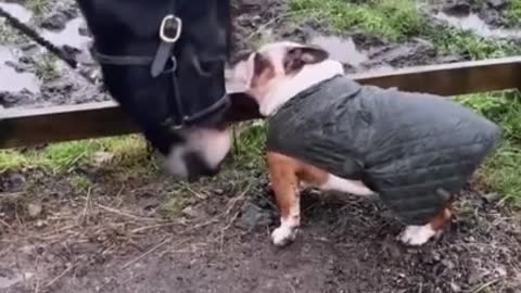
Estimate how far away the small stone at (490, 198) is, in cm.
308.4
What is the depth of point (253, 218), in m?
2.979
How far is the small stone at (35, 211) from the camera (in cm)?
308.0
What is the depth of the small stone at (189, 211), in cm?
305.3
